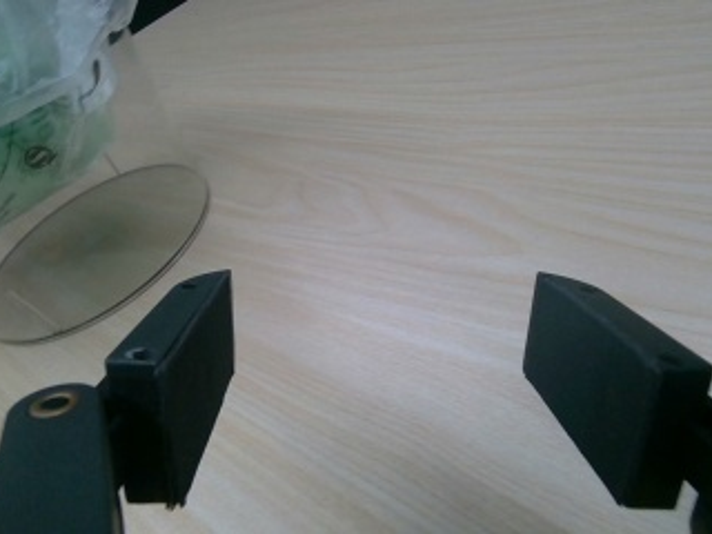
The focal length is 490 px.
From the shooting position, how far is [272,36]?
433mm

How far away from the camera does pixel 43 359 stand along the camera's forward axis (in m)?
0.211

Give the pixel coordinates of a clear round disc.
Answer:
[96, 250]

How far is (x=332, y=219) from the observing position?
0.725 ft

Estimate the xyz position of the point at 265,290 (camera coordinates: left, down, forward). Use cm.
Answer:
(3.8, 1.0, 20.1)

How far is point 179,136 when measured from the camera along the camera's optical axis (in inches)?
13.38

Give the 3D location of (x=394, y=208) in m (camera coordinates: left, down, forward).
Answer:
(-0.017, -0.026, 0.213)

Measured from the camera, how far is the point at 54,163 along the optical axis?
0.199 m

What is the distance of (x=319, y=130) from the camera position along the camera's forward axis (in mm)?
284

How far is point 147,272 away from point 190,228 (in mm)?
32

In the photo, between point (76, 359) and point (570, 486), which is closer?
point (570, 486)

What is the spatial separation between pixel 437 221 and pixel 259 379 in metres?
0.094

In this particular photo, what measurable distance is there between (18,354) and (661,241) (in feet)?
0.882

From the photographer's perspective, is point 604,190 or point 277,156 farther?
point 277,156

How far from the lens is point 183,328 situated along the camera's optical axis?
74 millimetres

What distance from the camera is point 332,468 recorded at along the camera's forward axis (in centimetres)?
13.9

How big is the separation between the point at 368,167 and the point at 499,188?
68mm

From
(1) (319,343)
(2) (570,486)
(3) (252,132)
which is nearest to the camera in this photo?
(2) (570,486)
